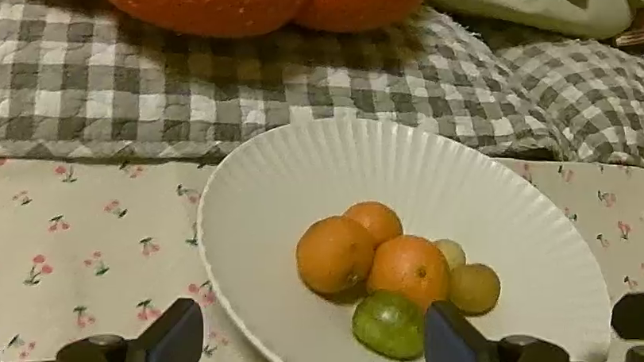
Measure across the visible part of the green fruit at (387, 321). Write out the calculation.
Physical span: about 2.9 cm
Endpoints: (387, 291), (387, 356)
Span in pixels = 356 - 291 = 65 px
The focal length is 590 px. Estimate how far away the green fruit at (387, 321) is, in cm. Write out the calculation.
Distance from the camera = focal length * physical span / span in pixels = 590 * 2.9 / 65 = 26.3 cm
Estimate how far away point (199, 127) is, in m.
0.34
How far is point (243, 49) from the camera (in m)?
0.38
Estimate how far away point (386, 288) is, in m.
0.27
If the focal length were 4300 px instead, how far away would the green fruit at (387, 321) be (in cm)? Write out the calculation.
Distance from the camera = focal length * physical span / span in pixels = 4300 * 2.9 / 65 = 191.8 cm
